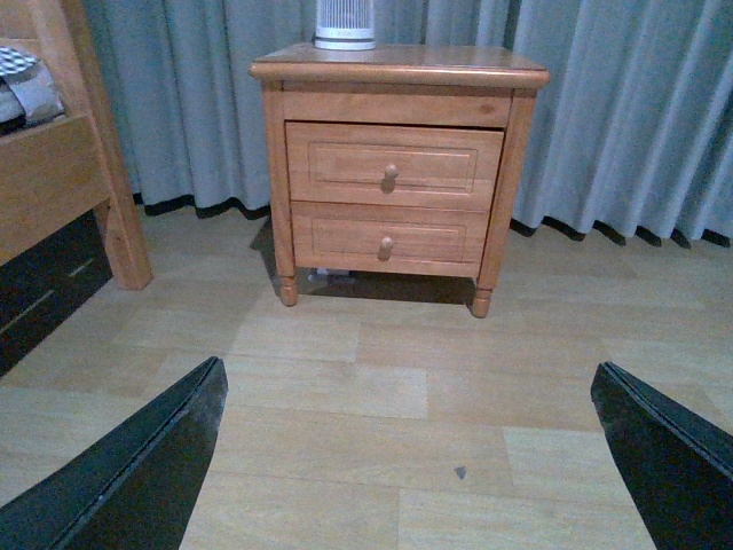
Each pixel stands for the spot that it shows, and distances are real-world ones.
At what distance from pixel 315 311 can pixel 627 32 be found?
933 millimetres

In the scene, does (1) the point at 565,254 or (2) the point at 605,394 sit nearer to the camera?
(2) the point at 605,394

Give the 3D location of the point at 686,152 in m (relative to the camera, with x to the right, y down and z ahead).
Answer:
(0.792, -0.318, 1.119)

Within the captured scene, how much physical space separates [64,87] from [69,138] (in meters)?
0.089

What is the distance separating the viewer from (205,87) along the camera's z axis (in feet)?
3.675

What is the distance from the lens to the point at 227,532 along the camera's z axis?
0.565 meters

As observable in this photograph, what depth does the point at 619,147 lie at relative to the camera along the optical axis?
1174 millimetres

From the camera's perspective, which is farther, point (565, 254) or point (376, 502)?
point (565, 254)

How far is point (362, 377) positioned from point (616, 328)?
1.808ft

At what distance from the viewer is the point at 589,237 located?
132.4 cm

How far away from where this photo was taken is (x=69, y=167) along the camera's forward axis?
30.72 inches

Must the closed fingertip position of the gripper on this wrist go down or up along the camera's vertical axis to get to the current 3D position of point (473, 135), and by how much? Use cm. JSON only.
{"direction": "up", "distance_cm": 26.6}

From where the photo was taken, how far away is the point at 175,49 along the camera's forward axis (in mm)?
1059

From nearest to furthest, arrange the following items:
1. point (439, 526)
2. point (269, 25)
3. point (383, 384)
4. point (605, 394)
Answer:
point (605, 394) → point (439, 526) → point (383, 384) → point (269, 25)

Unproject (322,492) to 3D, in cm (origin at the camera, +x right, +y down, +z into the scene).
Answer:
(-5.9, 28.5, 61.7)

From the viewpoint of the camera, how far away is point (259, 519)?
0.580 m

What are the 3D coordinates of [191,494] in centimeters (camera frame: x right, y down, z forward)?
(-3.3, 4.1, 8.6)

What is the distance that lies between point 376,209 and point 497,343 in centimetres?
35.5

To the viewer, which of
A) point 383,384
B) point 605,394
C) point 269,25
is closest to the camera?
point 605,394

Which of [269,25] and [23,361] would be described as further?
[269,25]

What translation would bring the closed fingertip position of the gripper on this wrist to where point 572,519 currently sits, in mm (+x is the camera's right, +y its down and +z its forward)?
(258, 287, 485)

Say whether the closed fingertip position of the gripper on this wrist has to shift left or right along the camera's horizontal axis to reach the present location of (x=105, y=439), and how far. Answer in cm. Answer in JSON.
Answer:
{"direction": "left", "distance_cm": 5.1}

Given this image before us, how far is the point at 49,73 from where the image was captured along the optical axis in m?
0.768

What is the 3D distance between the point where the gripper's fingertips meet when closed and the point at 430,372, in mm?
746

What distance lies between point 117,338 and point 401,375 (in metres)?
0.547

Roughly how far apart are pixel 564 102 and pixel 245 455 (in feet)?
3.308

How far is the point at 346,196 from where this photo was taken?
0.839 metres
